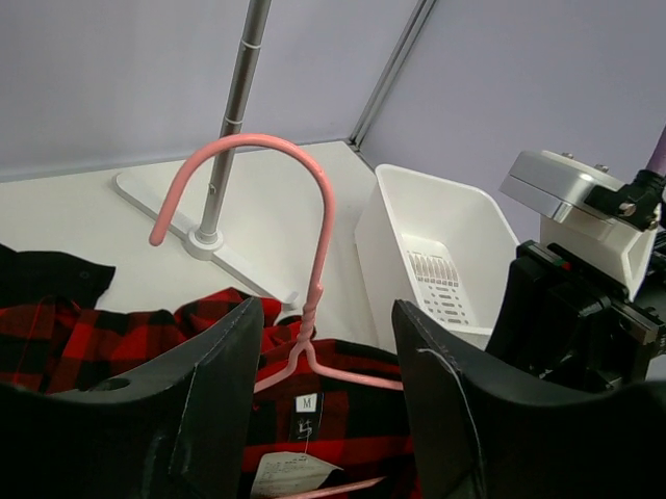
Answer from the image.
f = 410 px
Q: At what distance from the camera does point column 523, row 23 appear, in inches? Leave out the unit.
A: 30.6
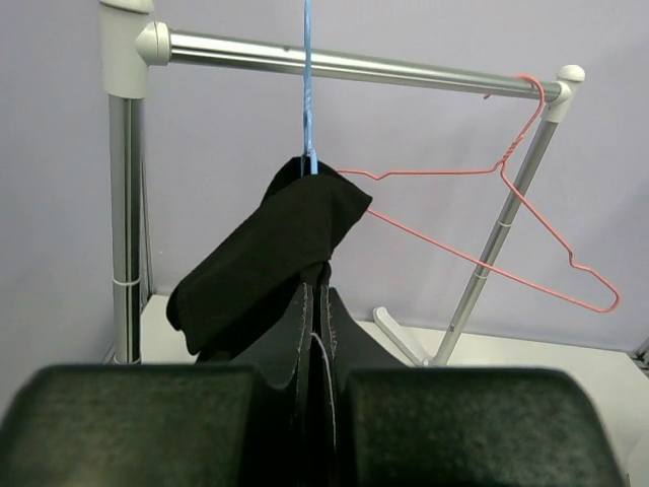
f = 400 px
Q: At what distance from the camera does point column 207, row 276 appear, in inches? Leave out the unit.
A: 6.9
